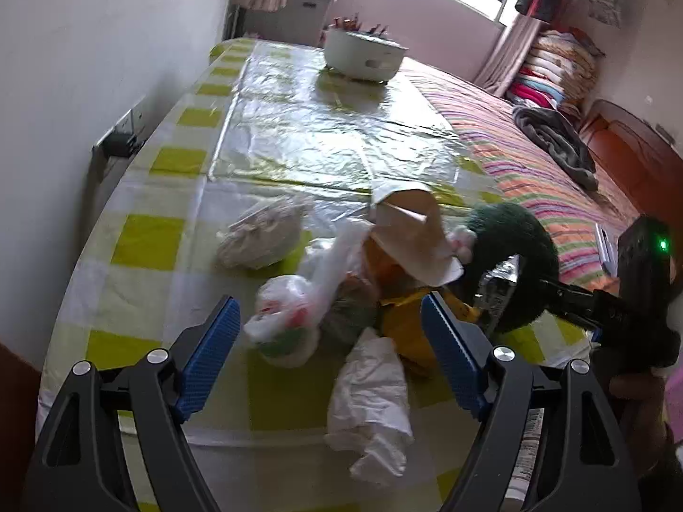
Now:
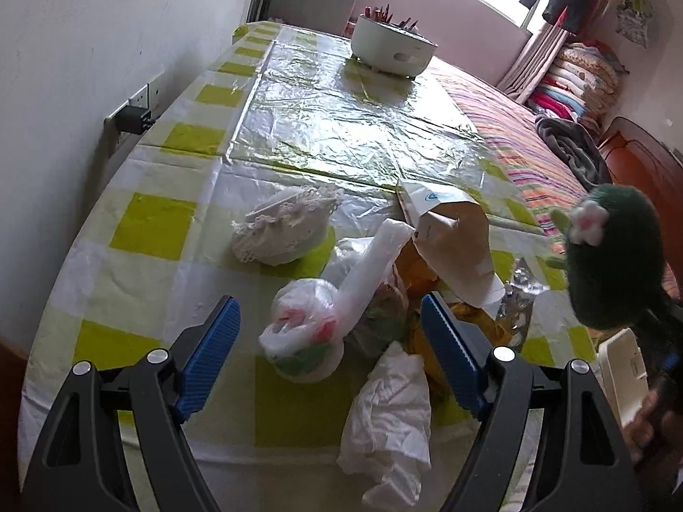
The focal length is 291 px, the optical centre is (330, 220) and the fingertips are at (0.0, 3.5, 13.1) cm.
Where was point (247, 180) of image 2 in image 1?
[229, 195]
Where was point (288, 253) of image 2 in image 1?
[266, 256]
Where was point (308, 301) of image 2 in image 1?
[283, 292]
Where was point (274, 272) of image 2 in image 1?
[258, 275]
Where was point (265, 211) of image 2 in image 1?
[245, 220]
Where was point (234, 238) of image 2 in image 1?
[219, 248]
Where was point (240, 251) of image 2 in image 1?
[226, 258]
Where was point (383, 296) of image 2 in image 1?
[352, 286]
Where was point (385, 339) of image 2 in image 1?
[358, 325]
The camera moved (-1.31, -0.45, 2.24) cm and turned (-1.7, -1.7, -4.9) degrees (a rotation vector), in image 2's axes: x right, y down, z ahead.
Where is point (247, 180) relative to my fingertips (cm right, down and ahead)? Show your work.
Same point in image 1: (229, 195)
Lens distortion: small
Without the rotation = (229, 195) rotated by (1.7, 1.7, 4.9) degrees = (241, 178)
Disparity in x = 241 - 247 = -6 px, too small to triangulate
Estimated depth ≈ 24.5 cm
Right of the camera ≈ -7.3 cm
Down from the camera ≈ -3.5 cm
From the fingertips = (right, down, depth) - fingertips = (-7.3, -3.5, 24.5) - (0.0, 3.5, 13.1) = (-7.3, -7.0, 11.4) cm
Between the fingers? no
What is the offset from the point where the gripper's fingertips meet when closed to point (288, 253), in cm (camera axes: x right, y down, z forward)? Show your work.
Same point in image 1: (266, 256)
Lens distortion: too large to triangulate
Estimated depth ≈ 17.6 cm
Right of the camera = (x - centre x) · depth / focal length = (288 - 330) · 17.6 / 291 = -2.5 cm
Down from the camera = (y - centre y) · depth / focal length = (253 - 220) · 17.6 / 291 = 2.0 cm
From the fingertips = (right, down, depth) - fingertips = (-2.5, 2.0, 17.6) - (0.0, 3.5, 13.1) = (-2.5, -1.5, 4.5) cm
Between the fingers? no
